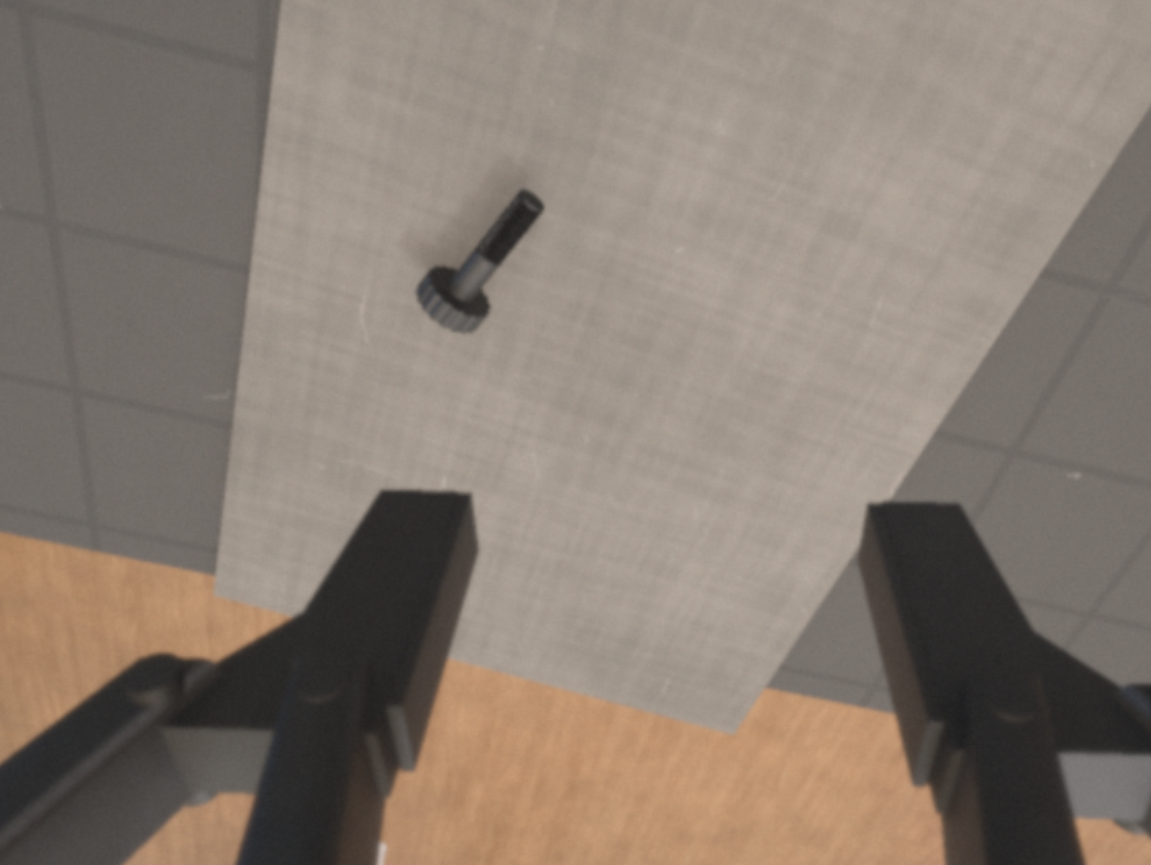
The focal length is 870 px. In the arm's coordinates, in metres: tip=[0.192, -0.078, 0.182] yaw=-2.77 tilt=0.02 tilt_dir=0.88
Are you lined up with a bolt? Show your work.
Bolt: pixel (461, 287)
Going straight down, the gripper lands at: (685, 166)
Offset right in the picture ≈ -0.057 m
Offset up in the picture ≈ -0.029 m
Picture right, in the arm's axes = (cos(yaw), sin(yaw)) = (cos(-2.77), sin(-2.77)) = (-0.932, -0.363)
Picture up, in the arm's axes = (-sin(yaw), cos(yaw)) = (0.363, -0.932)
Move = offset right × picture right + offset up × picture up = -0.057 × (-0.932, -0.363) + (-0.029) × (0.363, -0.932) = (0.043, 0.048) m
Target = tip + move = (0.192, -0.078) + (0.043, 0.048) = (0.235, -0.030) m
Distance to move = √(0.043² + 0.048²) = 0.064 m
Lined up (within 0.02 m)? 0.064 ≥ 0.02, so no
